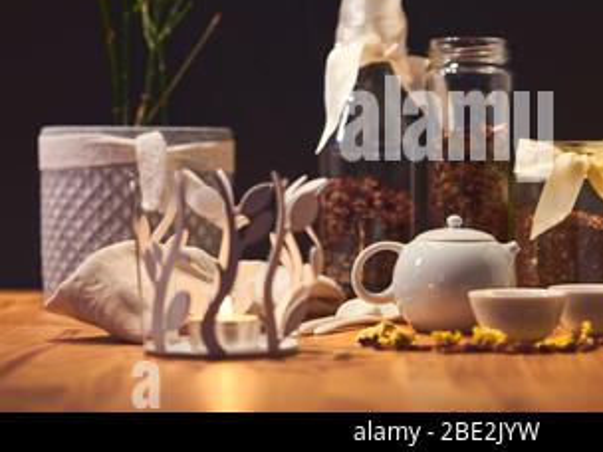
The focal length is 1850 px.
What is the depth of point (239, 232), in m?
1.31
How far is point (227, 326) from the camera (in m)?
1.32
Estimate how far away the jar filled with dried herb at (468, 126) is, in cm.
150.2
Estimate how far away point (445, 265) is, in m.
1.38
